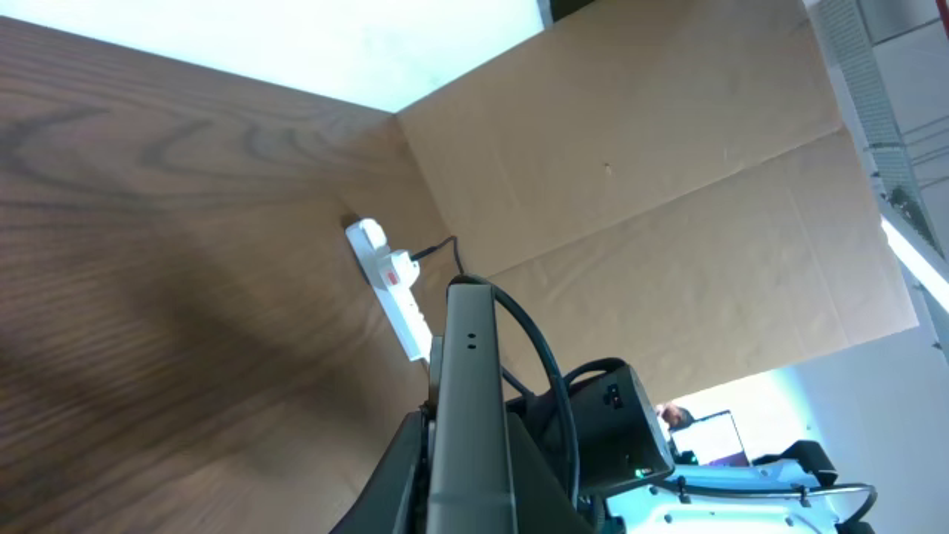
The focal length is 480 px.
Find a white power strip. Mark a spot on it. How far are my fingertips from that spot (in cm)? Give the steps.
Where the fingertips would meet: pixel (473, 438), depth ≈ 9.5 cm
White power strip: pixel (390, 269), depth ≈ 64.4 cm
Ahead = object depth - fingertip depth = 64.4 - 9.5 = 54.9 cm
Right of the fingertips ≈ -11.6 cm
Down from the fingertips ≈ -3.2 cm
Total distance = sqrt(ahead^2 + right^2 + down^2) = sqrt(54.9^2 + (-11.6)^2 + (-3.2)^2) = 56.2 cm
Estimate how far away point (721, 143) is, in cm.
91.5
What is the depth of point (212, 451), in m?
0.35
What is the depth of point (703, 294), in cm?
98.4
